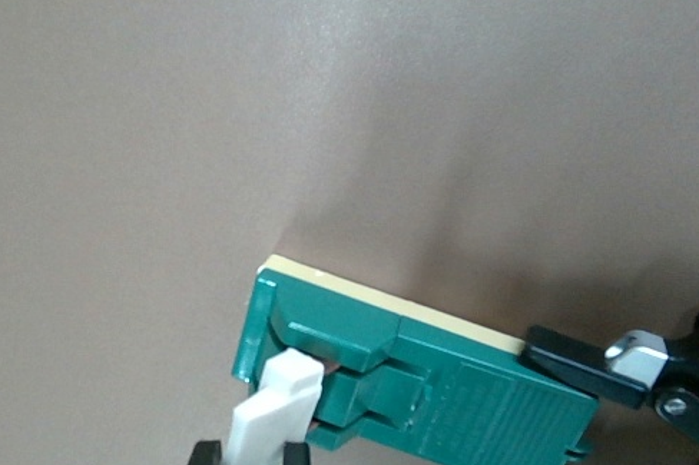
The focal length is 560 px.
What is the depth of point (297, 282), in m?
0.191
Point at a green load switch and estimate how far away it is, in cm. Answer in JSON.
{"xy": [428, 384], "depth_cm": 18.0}
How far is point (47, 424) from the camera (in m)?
0.270
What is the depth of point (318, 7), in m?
0.183
